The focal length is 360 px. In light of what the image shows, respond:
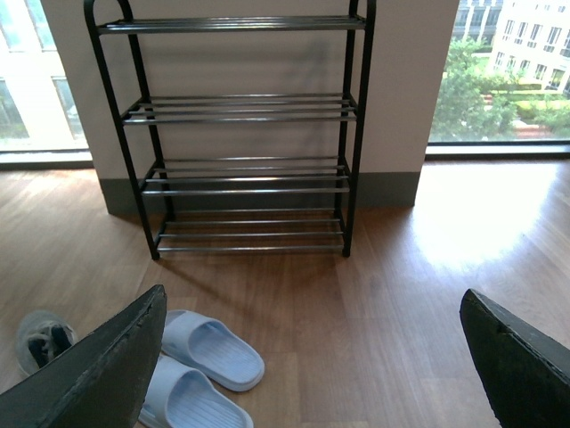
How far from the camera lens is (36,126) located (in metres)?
1.353

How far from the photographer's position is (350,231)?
866 millimetres

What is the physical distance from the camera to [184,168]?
100.5cm

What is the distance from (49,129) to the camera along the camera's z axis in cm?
135.8

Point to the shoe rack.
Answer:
(241,134)

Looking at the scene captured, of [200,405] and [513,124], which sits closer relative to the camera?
[200,405]

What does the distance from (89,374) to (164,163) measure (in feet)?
3.245

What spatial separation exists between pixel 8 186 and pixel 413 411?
139.0 centimetres

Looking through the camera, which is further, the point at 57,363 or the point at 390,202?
the point at 390,202

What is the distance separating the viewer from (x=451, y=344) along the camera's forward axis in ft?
2.227

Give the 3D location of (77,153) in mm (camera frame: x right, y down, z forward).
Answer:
(-802, -248, 1356)

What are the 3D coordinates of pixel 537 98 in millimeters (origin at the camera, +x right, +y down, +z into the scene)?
(962, -457, 1339)

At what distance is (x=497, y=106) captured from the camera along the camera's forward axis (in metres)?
1.352

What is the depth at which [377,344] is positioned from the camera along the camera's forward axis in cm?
68.1

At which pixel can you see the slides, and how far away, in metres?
(209, 349), 0.646 metres

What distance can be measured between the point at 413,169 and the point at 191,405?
84.0cm

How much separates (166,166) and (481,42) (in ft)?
3.771

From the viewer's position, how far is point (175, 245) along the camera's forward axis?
93.2 centimetres

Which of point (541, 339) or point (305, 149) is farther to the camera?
point (305, 149)

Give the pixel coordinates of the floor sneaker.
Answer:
(40,342)
